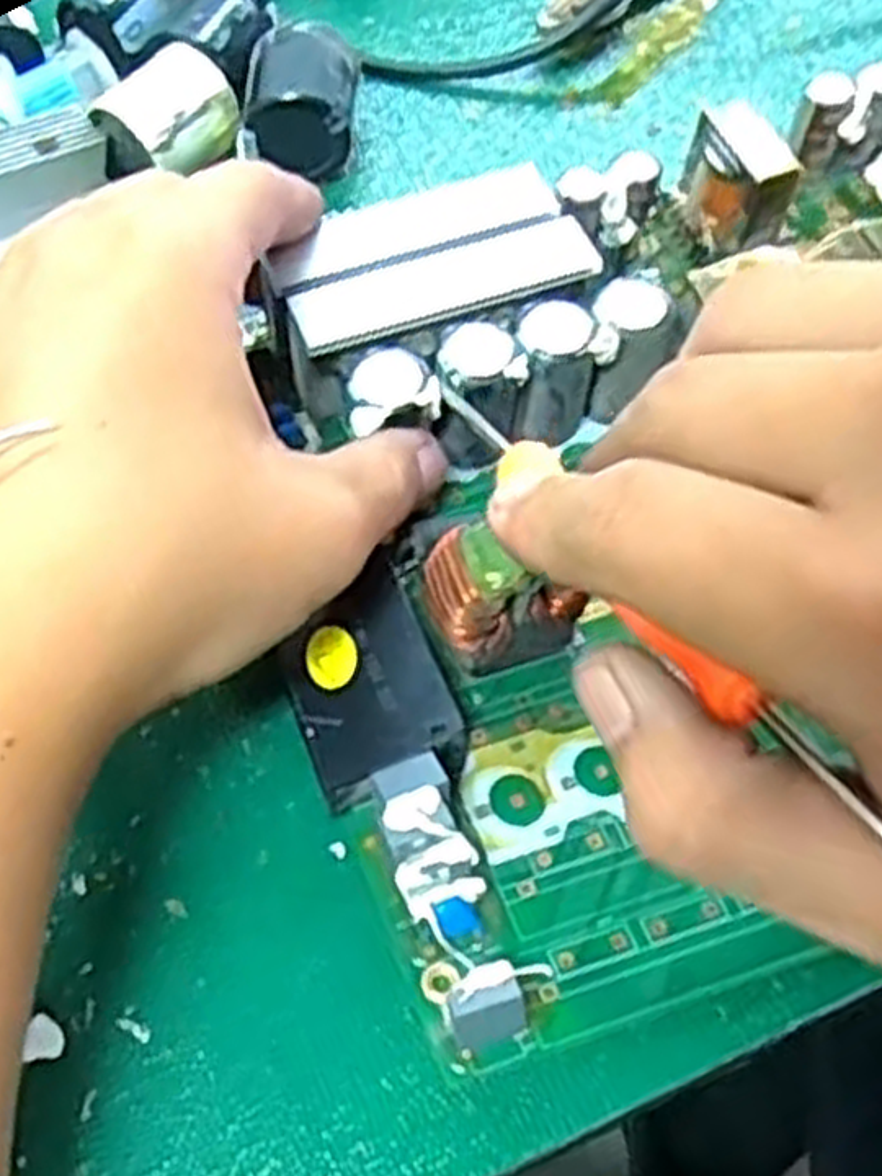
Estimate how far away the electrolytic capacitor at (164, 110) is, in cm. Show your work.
Opposite edges: (89, 109), (239, 109)
True span ≈ 4.0 cm
Apparent span = 239 - 89 = 150 px
Focal length ≈ 1230 px
Distance from the camera = focal length * true span / apparent span = 1230 * 4.0 / 150 = 32.8 cm
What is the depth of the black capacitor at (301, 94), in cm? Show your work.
Opposite edges: (303, 23), (303, 178)
True span ≈ 4.3 cm
Apparent span = 178 - 23 = 155 px
Distance from the camera = focal length * true span / apparent span = 1230 * 4.3 / 155 = 34.1 cm
